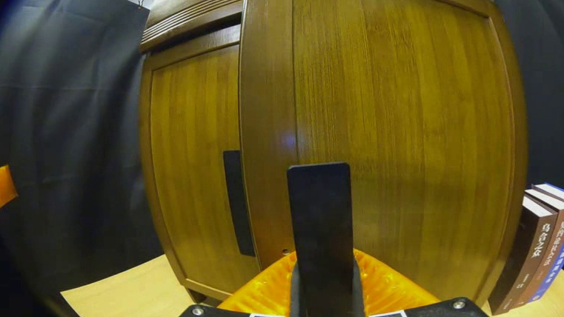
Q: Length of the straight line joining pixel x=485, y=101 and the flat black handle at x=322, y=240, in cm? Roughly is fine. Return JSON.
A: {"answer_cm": 21}
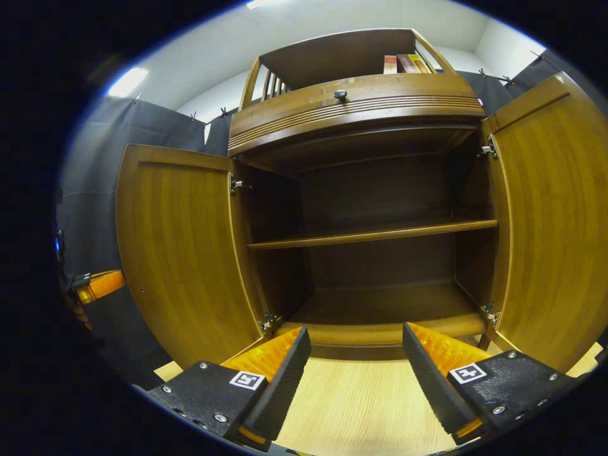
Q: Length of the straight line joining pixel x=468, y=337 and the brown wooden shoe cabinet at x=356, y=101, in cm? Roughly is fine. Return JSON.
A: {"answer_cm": 63}
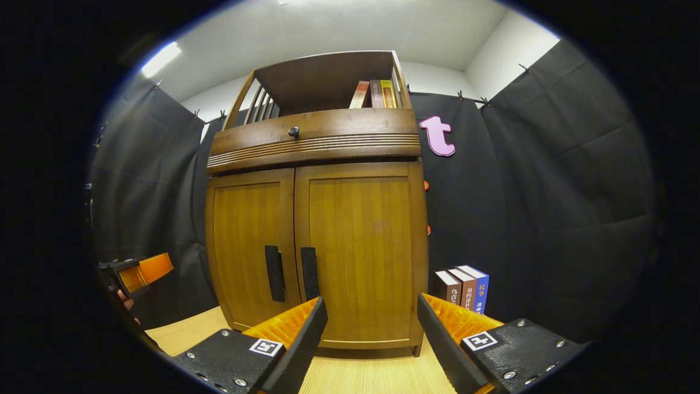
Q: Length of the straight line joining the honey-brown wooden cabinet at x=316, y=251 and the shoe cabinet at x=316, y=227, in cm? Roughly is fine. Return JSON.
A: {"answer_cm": 6}
